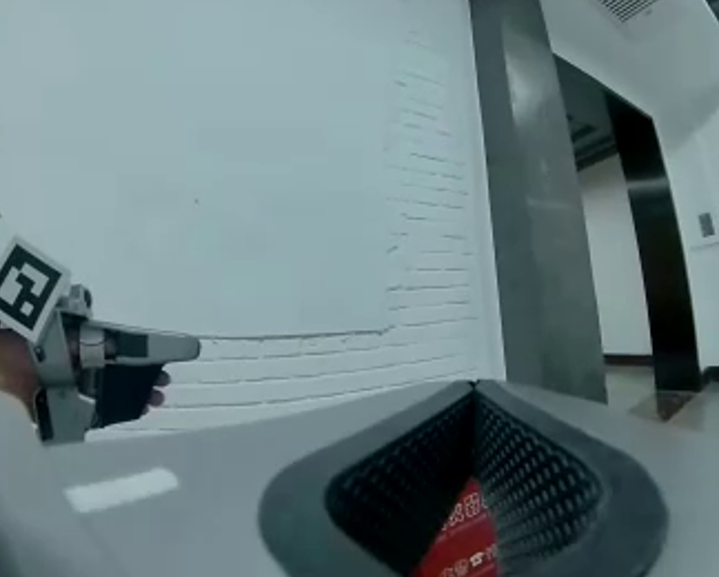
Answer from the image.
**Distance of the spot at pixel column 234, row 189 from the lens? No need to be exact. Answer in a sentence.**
Relative to the camera, the spot at pixel column 234, row 189 sits at a depth of 100 centimetres.

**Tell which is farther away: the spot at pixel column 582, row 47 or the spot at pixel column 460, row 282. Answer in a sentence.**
Of the spot at pixel column 582, row 47 and the spot at pixel column 460, row 282, the one sitting further away is the spot at pixel column 582, row 47.

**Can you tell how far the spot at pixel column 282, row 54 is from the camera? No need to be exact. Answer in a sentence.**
Measured from the camera, the spot at pixel column 282, row 54 is 105 centimetres away.

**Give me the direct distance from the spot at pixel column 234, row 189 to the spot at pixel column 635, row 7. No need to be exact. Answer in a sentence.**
Measured in 3D, the distance from the spot at pixel column 234, row 189 to the spot at pixel column 635, row 7 is 236 centimetres.

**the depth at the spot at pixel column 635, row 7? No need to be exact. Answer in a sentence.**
Measured from the camera, the spot at pixel column 635, row 7 is 107 centimetres away.

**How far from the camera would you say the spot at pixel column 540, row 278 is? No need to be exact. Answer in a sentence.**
From the viewpoint of this photo, the spot at pixel column 540, row 278 is 105 centimetres away.

